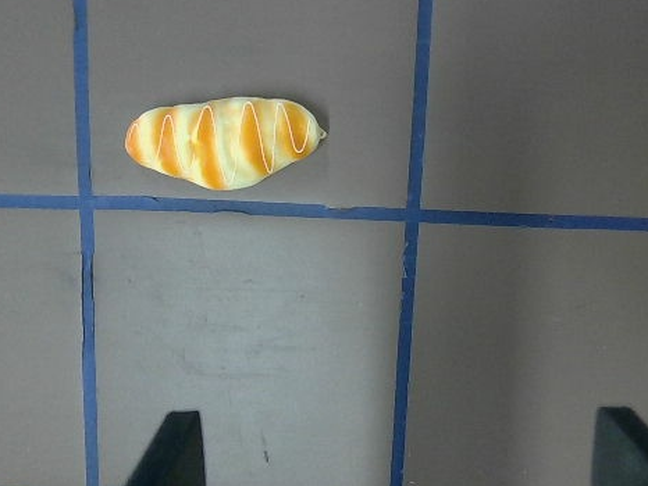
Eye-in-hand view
(1) Can you measure the spot at (267, 175) to the spot at (342, 470) (m)? Digits only.
Solution: 0.236
(2) distance camera the spot at (271, 67)
Measure in m. Digits only.
Solution: 0.462
(3) I'd like the distance from the camera to the spot at (520, 310). Measure in m. Digits only.
Solution: 0.475
(4) Could you estimate how far the spot at (569, 450) is from the camera (m)? Digits only.
Solution: 0.488
(5) What distance is there between the spot at (271, 67) and the spot at (230, 245) (m)? Digits only.
Solution: 0.130
(6) what depth is the spot at (342, 470) at
Measure in m. Digits only.
Solution: 0.501
